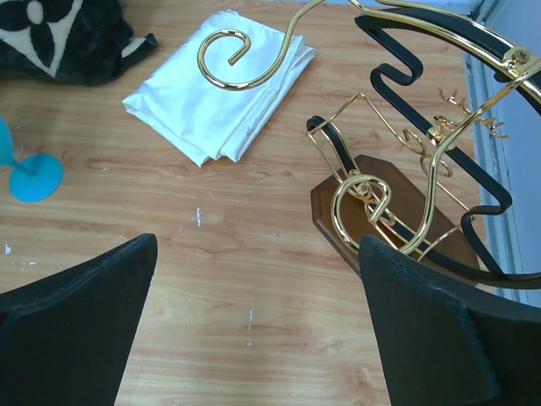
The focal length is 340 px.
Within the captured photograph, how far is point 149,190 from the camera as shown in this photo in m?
0.47

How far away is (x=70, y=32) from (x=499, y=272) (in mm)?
574

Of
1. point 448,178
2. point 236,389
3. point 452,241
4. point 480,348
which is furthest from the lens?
point 448,178

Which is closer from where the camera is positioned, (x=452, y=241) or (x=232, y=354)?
(x=232, y=354)

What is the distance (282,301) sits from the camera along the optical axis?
1.361 ft

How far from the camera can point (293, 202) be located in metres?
0.46

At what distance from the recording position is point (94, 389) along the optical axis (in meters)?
0.10

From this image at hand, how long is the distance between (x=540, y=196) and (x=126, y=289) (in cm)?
50.8

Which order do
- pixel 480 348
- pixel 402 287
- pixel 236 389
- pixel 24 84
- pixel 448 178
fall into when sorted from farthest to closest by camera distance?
pixel 24 84 > pixel 448 178 > pixel 236 389 > pixel 402 287 > pixel 480 348

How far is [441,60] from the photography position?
539 millimetres

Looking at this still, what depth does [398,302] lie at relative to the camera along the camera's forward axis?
0.10 meters

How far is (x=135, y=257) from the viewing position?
0.419 ft

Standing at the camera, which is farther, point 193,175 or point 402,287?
point 193,175

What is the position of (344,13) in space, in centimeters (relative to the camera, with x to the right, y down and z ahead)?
(12.7, -32.6, 57.9)

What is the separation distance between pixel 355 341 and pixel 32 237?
1.424 feet

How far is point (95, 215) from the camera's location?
459mm

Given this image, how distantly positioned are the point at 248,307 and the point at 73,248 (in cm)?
24.2

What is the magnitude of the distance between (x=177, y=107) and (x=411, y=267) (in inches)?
17.98

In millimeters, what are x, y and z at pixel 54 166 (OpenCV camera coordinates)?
(-309, -53, 484)

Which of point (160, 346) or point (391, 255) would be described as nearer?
point (391, 255)

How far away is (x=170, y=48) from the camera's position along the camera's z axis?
55.8 cm

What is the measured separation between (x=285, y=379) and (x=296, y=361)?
0.074 feet

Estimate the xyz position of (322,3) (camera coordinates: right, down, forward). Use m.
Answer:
(0.090, -0.348, 0.588)
